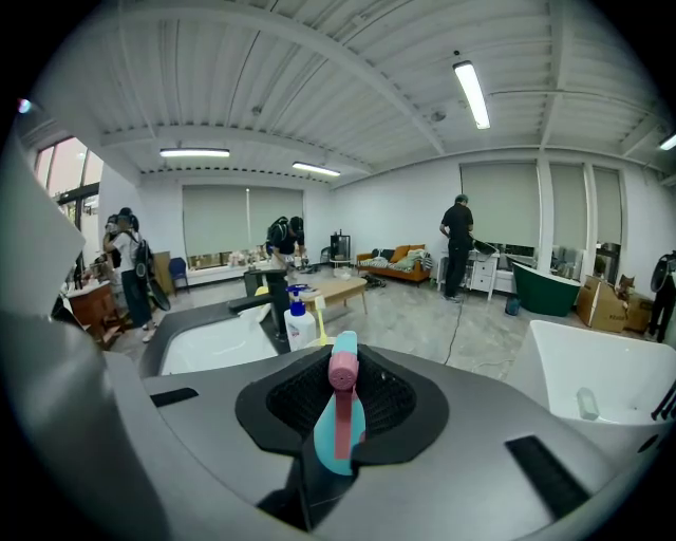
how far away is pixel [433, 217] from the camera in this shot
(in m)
3.018 m.
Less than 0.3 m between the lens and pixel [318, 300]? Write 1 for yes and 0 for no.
1
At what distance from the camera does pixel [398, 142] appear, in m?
2.507 m.
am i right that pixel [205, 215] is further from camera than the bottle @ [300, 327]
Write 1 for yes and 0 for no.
1
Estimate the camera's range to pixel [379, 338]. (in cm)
151.9 cm.
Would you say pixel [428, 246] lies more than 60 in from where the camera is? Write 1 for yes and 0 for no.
1
